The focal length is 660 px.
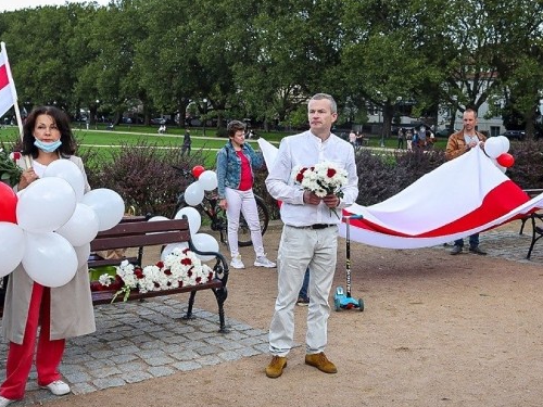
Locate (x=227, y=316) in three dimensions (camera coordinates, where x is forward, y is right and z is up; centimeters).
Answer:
(653, -43, -110)

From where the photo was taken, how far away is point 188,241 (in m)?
6.38

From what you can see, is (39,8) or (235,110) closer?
(235,110)

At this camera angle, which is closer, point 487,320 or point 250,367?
point 250,367

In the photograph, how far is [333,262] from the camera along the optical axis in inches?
194

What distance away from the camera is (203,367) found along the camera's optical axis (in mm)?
5125

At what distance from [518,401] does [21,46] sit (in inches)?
2873

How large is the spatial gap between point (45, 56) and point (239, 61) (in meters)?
29.1

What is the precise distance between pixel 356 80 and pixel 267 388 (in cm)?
3512

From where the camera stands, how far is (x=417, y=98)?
38.6 metres

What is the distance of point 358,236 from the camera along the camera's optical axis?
7.60 m

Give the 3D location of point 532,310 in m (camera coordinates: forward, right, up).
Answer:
(6.71, 2.68, -1.10)

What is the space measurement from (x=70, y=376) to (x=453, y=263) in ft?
19.3

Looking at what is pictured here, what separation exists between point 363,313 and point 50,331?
3.24 meters

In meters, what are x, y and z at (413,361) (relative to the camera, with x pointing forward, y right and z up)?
(5.22, 1.12, -1.25)

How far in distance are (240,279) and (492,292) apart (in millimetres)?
2988

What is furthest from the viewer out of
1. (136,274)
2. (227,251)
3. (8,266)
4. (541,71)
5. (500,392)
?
(541,71)

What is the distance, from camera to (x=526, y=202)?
28.4 ft

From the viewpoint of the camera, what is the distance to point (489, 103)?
128ft

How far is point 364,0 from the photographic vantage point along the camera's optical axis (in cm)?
3683

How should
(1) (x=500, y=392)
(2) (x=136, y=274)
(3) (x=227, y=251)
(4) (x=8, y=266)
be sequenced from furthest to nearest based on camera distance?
(3) (x=227, y=251)
(2) (x=136, y=274)
(1) (x=500, y=392)
(4) (x=8, y=266)

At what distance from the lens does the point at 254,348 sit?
18.2 ft

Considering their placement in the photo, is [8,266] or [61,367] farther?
[61,367]
